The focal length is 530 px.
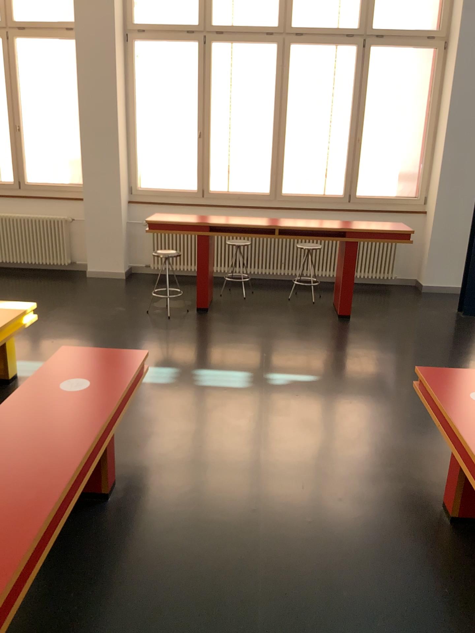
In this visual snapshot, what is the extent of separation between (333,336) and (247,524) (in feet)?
8.37

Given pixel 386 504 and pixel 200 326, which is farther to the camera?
pixel 200 326

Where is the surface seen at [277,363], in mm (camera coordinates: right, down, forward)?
(310, 413, 4059)

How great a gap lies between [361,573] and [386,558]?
145mm

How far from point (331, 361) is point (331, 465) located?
1.42 metres

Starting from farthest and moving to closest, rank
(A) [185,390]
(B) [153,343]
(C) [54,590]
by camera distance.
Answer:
(B) [153,343]
(A) [185,390]
(C) [54,590]

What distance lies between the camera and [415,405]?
344 cm

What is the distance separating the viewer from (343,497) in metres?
2.53

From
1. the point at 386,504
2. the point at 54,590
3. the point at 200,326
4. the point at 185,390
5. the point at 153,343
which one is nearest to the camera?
the point at 54,590

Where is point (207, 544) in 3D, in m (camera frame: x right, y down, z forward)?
(-0.12, 0.97, 2.20)

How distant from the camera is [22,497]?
1757mm

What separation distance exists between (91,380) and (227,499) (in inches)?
34.3

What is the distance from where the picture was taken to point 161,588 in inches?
77.5

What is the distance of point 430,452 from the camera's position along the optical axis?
2896 millimetres

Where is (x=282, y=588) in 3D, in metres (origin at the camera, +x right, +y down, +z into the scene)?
(0.17, 1.05, 1.99)

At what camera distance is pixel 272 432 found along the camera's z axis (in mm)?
3082

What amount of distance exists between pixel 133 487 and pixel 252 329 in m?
2.45

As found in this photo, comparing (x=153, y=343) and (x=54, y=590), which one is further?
(x=153, y=343)

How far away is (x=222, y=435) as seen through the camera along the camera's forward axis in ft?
9.96

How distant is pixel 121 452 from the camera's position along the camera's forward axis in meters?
2.80

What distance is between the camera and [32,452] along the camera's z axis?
1.99 metres

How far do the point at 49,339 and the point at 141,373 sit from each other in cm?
195
